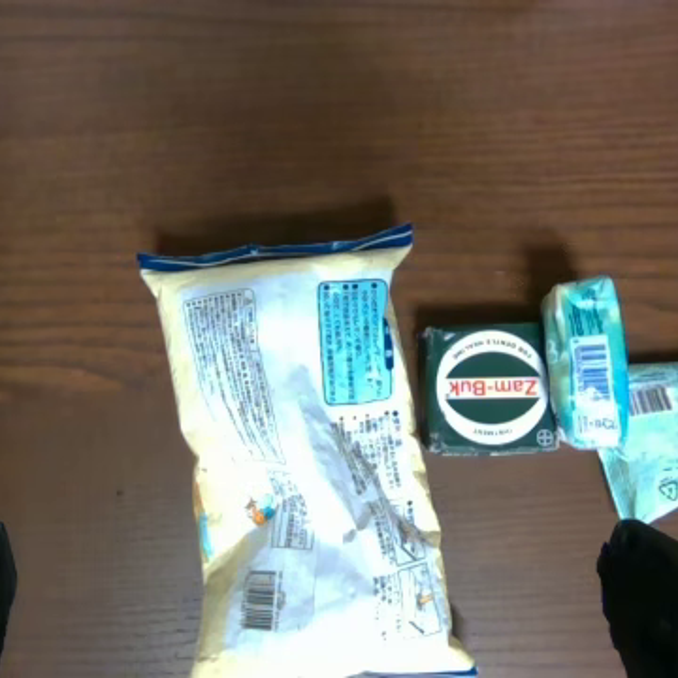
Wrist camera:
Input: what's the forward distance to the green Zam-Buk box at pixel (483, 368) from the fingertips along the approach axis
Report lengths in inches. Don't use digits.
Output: eight inches
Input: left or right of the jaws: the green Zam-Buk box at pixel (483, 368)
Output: right
